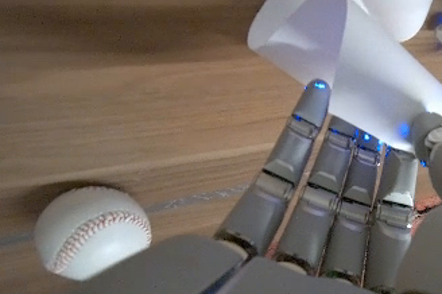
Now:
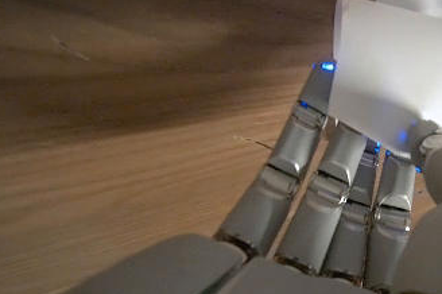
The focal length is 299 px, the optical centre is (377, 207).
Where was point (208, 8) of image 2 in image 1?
out of view
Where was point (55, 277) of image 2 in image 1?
[71, 158]
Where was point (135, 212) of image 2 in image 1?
[149, 100]
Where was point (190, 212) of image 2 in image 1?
[205, 113]
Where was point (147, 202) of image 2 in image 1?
[161, 91]
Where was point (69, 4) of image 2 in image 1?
out of view
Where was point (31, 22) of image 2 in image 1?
out of view
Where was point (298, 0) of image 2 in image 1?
out of view
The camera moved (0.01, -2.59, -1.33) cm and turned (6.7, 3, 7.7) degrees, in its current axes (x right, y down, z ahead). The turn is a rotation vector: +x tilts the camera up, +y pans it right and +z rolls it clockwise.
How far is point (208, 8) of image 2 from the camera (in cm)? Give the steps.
Match in image 1: out of view, so can't triangulate
Estimated depth ≈ 14.2 cm
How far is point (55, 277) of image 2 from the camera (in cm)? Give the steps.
Match in image 1: (71, 158)
Lens distortion: small, but non-square pixels can throw off triangulation
Estimated depth ≈ 23.0 cm
